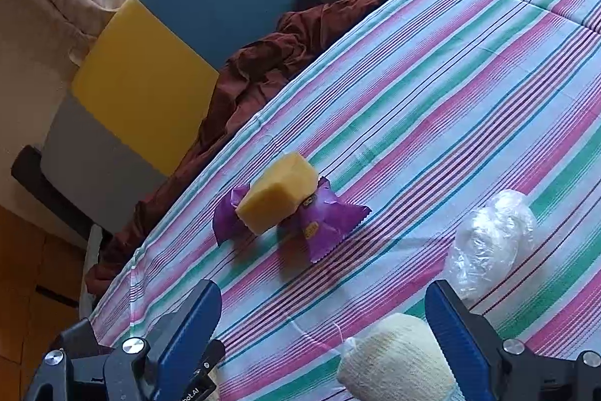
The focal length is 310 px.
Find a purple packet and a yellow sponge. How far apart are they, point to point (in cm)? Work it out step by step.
Purple packet: pixel (327, 219), depth ~ 22.8 cm
Yellow sponge: pixel (288, 181), depth ~ 23.1 cm
Gap across the image ~ 4.1 cm
Depth gap = 23.1 - 22.8 = 0.3 cm
Total distance = sqrt(gap across the image**2 + depth gap**2) = sqrt(4.1**2 + 0.3**2) = 4.1 cm
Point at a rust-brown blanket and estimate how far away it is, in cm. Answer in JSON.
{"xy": [258, 71], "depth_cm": 55.0}
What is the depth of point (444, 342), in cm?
9.0
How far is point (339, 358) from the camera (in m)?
0.192
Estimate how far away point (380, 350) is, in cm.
13.9
